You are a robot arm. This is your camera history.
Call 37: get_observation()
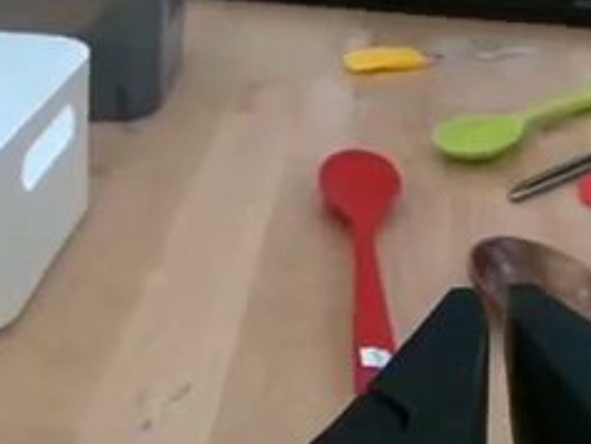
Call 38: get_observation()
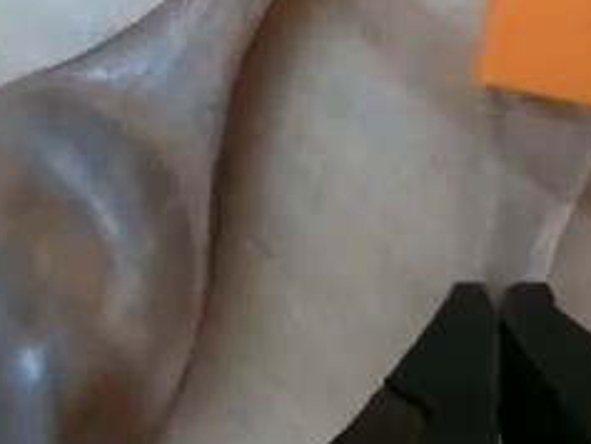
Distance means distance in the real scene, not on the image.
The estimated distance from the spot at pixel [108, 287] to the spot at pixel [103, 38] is 1.4 inches.
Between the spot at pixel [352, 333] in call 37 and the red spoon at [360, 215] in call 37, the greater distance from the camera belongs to the red spoon at [360, 215] in call 37.
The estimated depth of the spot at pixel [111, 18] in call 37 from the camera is 18.9 inches.
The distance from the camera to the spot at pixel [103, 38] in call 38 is 4.7 inches.
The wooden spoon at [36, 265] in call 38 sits 4.2 inches from the camera.
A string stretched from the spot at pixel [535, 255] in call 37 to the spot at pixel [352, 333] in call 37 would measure 3.6 inches.
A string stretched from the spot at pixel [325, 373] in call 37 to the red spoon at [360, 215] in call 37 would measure 4.0 inches.
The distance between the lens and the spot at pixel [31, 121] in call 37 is 13.0 inches.
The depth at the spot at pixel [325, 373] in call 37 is 12.8 inches.
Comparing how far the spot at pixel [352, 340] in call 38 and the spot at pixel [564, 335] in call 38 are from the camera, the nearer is the spot at pixel [564, 335] in call 38.
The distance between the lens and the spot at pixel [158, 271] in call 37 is 15.0 inches.
